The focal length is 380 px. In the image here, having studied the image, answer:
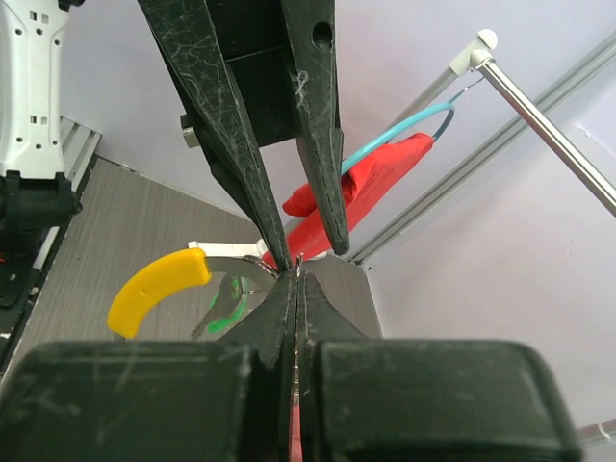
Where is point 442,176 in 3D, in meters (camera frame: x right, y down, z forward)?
(0.341, -0.143, 0.921)

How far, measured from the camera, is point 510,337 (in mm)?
700

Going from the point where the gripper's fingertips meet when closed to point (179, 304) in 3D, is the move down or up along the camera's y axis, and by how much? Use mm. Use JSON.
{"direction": "down", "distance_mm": 98}

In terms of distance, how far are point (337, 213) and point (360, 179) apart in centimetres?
33.2

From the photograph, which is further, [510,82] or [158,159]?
[158,159]

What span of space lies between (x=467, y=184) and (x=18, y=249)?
0.875 meters

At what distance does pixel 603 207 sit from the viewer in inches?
25.56

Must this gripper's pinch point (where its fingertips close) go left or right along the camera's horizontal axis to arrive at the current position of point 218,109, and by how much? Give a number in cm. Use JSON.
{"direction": "left", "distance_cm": 2.8}

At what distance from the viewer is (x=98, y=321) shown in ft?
1.737

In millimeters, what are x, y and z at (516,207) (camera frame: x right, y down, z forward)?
(442, -58, 776)

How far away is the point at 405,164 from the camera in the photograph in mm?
610

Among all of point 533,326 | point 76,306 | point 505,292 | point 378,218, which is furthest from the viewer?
point 378,218

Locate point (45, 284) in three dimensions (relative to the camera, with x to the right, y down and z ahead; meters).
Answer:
(-0.355, 0.068, 0.517)

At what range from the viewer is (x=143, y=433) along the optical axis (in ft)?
0.098

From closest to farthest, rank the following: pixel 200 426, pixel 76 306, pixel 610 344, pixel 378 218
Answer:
pixel 200 426 < pixel 76 306 < pixel 610 344 < pixel 378 218

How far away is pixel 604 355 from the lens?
58.1 centimetres

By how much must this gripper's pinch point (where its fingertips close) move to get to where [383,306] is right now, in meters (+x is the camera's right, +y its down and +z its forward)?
(0.210, 0.166, 0.826)

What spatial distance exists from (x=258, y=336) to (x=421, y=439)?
57 millimetres

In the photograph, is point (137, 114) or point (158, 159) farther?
point (158, 159)

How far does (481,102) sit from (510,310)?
427mm

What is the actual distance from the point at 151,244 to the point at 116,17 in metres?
0.369

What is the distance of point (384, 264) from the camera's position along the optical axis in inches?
40.49

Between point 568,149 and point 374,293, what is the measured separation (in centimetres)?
64.3

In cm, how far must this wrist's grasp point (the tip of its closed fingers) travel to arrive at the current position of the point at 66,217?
43.4

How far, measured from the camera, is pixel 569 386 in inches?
23.73

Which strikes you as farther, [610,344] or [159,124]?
[159,124]

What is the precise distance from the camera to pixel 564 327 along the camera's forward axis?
636 mm
